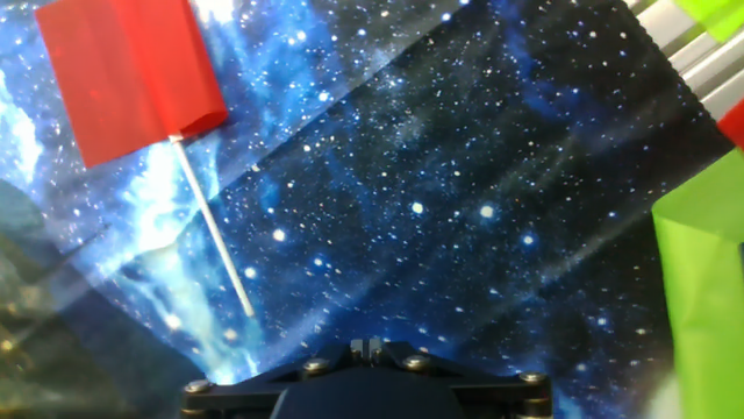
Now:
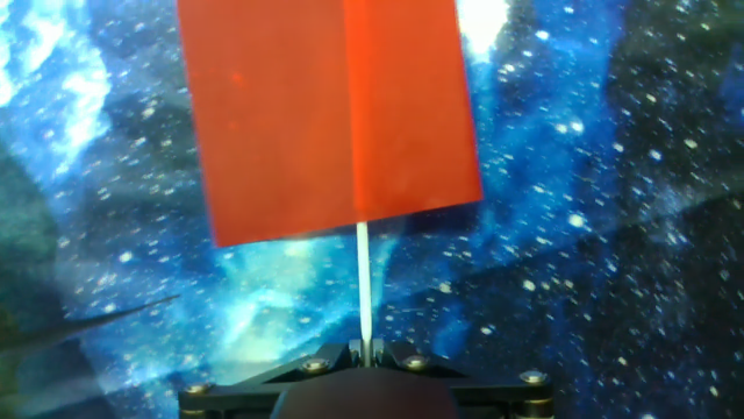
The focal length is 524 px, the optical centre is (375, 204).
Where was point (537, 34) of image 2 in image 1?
out of view
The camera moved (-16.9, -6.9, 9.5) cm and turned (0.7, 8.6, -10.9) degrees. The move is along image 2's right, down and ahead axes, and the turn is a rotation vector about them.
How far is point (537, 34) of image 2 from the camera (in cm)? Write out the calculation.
In image 1: out of view, so can't triangulate
Estimated depth ≈ 31.9 cm
